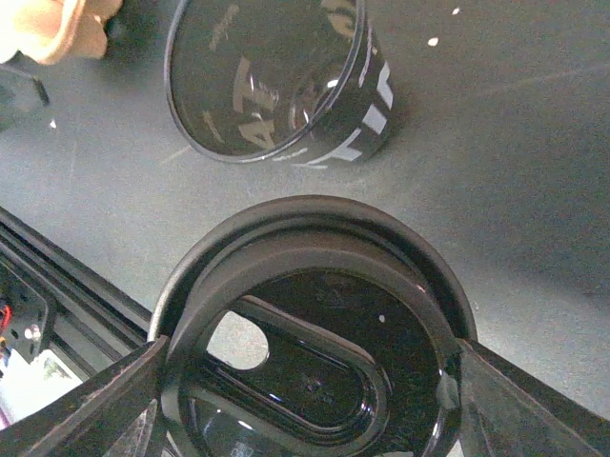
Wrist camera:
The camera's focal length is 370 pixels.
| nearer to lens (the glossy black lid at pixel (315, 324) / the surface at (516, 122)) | The glossy black lid at pixel (315, 324) |
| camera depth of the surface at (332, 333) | 9.0 centimetres |
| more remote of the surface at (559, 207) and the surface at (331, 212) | The surface at (559, 207) |
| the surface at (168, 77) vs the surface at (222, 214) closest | The surface at (168, 77) |
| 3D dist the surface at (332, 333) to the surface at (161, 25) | 30.8 centimetres |
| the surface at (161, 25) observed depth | 29.9 centimetres |
